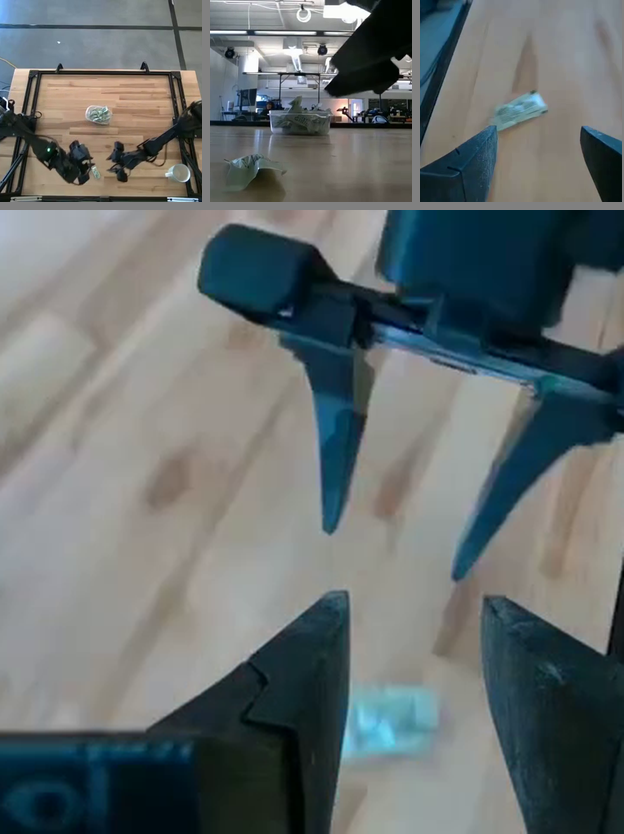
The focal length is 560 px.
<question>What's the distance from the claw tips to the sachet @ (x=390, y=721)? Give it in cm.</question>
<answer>16.3 centimeters</answer>
